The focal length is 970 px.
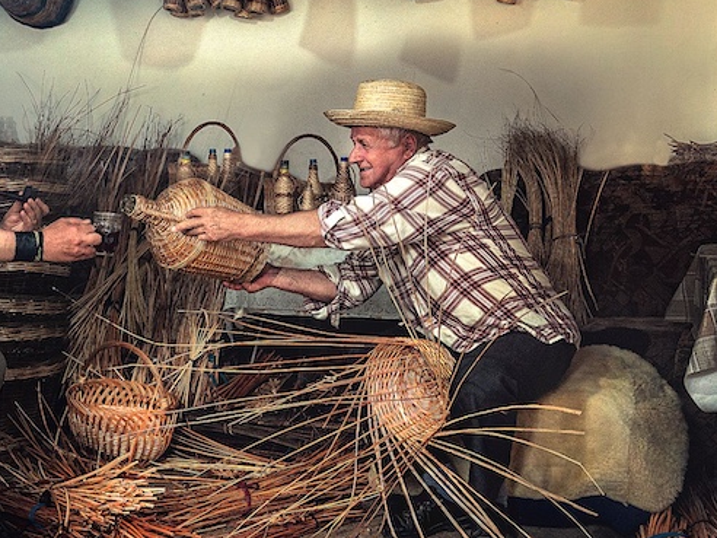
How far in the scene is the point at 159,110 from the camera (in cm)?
565

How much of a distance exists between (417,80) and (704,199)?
78.0 inches

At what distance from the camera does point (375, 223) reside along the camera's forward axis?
2.99 metres

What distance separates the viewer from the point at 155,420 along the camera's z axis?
3425mm

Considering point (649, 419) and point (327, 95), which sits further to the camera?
point (327, 95)

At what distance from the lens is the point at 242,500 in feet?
10.1

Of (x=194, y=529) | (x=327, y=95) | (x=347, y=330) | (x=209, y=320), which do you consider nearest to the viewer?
(x=194, y=529)

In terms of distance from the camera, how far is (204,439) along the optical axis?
11.9ft

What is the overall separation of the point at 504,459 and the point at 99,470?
4.08 feet

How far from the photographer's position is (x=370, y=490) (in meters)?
3.03

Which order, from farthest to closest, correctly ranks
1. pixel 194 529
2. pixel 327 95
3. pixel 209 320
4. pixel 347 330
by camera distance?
pixel 327 95
pixel 347 330
pixel 209 320
pixel 194 529

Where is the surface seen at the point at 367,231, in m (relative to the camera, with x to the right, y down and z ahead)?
(0.03, -0.12, 2.99)

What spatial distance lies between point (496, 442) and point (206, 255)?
104cm

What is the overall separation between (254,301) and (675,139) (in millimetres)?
2455

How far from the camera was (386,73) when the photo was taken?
556cm

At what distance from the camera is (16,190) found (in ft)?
11.8

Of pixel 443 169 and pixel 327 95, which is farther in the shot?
pixel 327 95

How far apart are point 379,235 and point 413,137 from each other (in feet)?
1.38

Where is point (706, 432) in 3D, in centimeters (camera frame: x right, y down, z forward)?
(125, 59, 371)

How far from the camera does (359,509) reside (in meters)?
3.26

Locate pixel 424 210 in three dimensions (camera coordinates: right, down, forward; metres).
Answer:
(0.20, -0.18, 3.02)

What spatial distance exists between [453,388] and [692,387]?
2.19 feet
